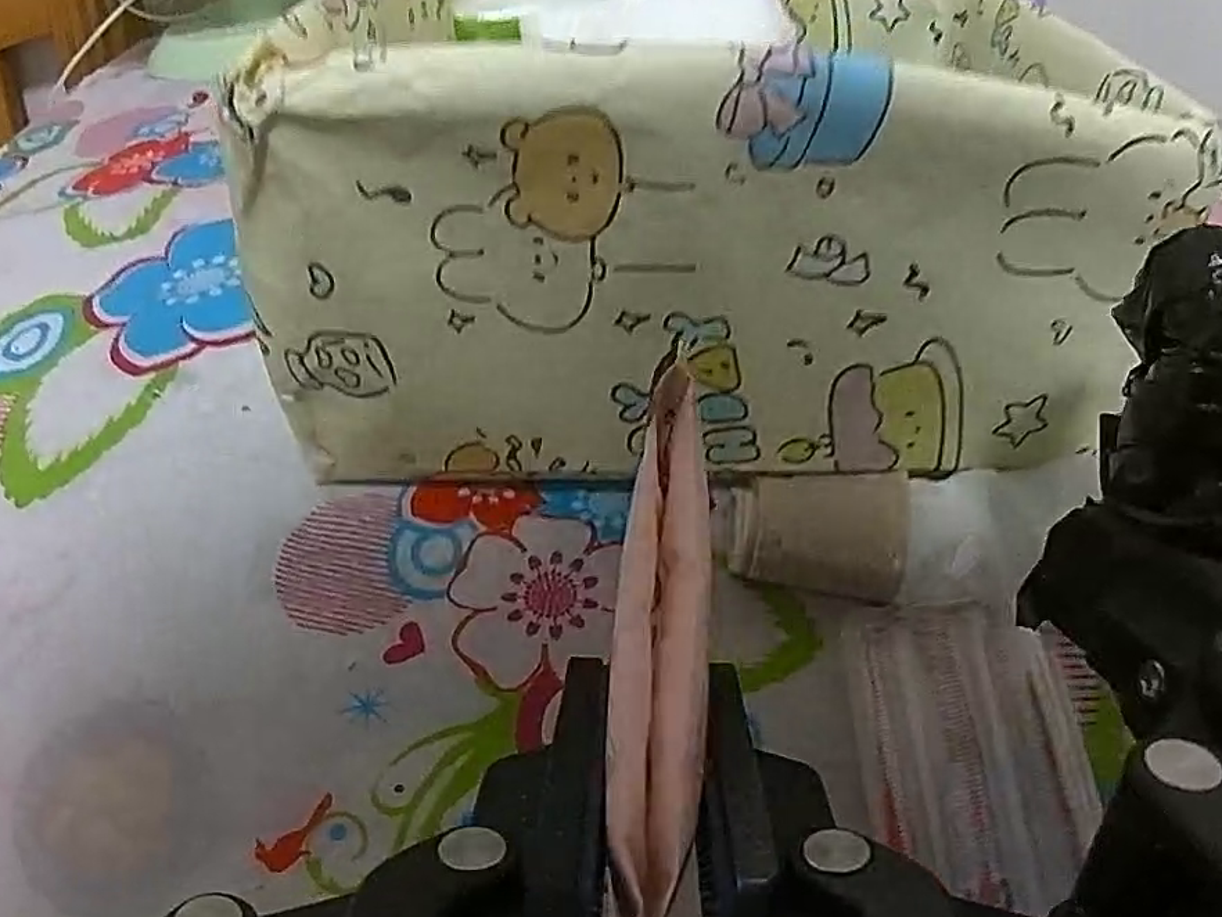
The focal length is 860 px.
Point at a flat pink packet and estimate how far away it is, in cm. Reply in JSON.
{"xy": [664, 647], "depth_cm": 9.8}
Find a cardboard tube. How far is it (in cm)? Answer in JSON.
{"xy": [820, 536], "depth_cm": 17.0}
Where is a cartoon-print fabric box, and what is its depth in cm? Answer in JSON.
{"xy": [716, 245], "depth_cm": 14.4}
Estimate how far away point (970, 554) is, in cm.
16.7
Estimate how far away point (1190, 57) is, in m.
0.623
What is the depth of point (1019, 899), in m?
0.123
